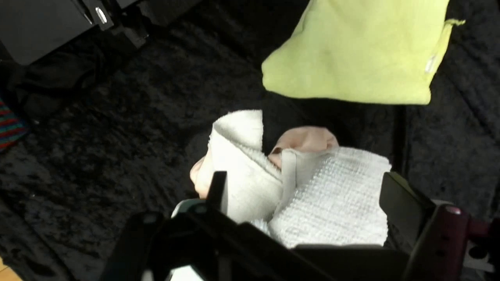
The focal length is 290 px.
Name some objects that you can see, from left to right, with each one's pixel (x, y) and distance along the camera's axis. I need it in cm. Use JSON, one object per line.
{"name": "striped cloth", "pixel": [12, 128], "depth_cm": 119.5}
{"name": "pink cloth", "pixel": [306, 139], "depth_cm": 31.2}
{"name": "white towel", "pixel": [331, 196], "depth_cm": 25.9}
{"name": "yellow cloth", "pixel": [391, 52], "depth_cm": 29.1}

